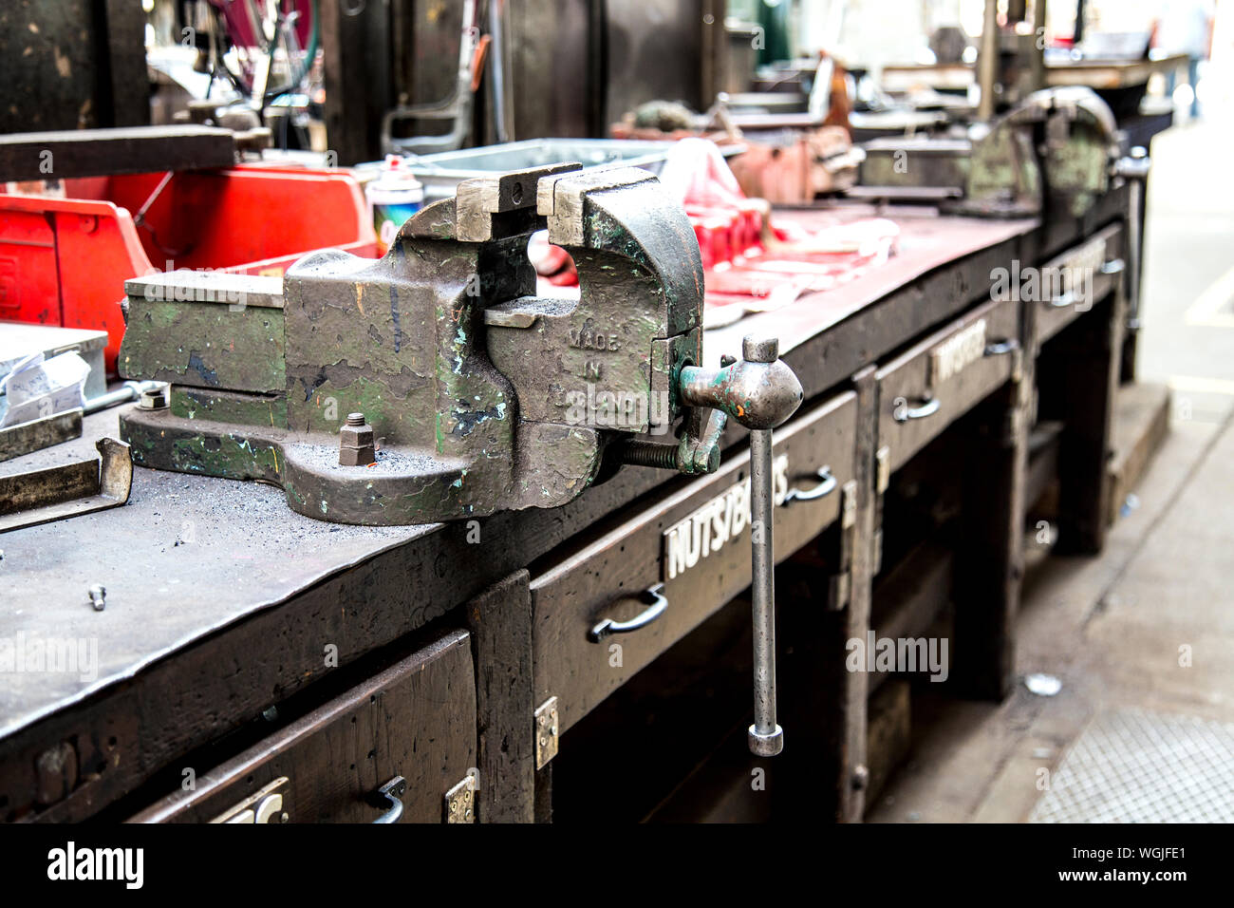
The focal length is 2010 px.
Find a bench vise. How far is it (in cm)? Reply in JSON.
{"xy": [449, 357], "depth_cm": 142.0}
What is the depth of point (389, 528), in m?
1.41
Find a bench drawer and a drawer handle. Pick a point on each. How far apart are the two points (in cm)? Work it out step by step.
Bench drawer: pixel (680, 562), depth ≈ 175.1 cm
Drawer handle: pixel (634, 620), depth ≈ 163.4 cm
Difference across the image ≈ 5.8 cm
Depth difference = 175.1 − 163.4 = 11.7 cm
Distance = √(difference across the image² + depth difference²) = √(5.8² + 11.7²) = 13.1 cm
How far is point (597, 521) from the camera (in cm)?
165.9
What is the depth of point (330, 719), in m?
1.34
